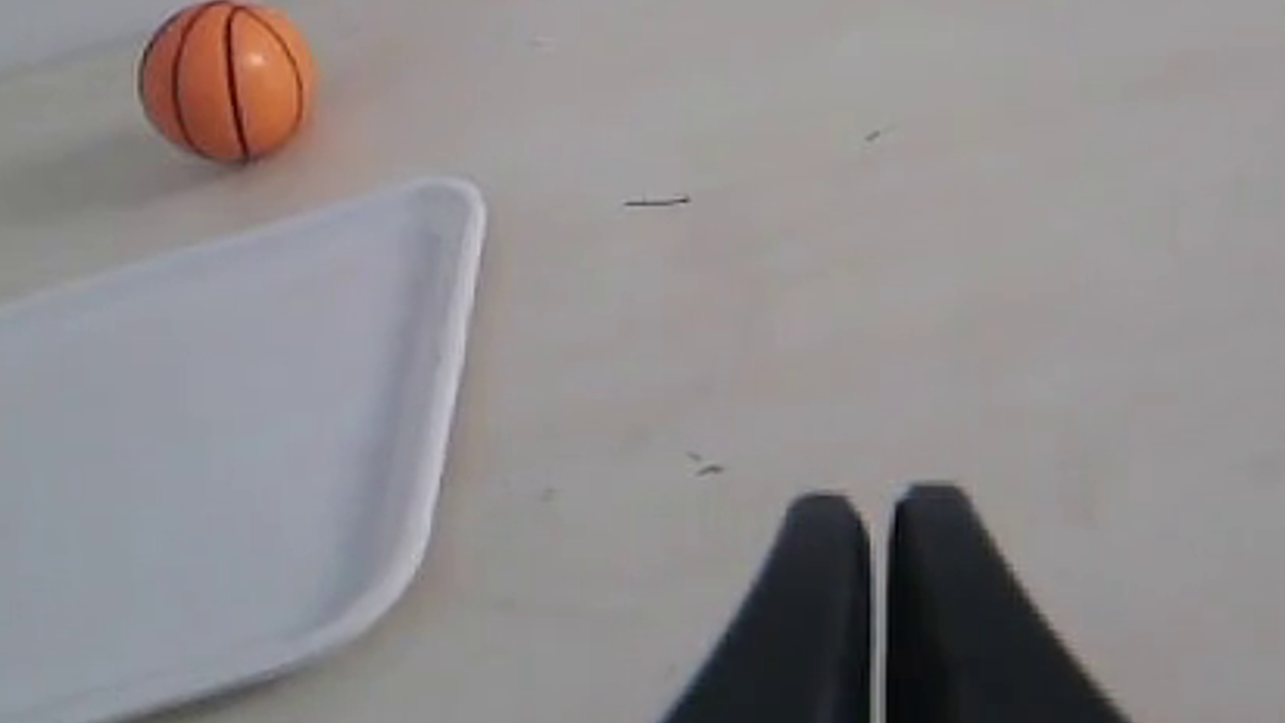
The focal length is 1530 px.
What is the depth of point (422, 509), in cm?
39.2
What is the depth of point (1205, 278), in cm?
38.6
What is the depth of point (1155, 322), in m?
0.379
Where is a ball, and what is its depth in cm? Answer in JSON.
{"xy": [226, 79], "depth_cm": 54.3}
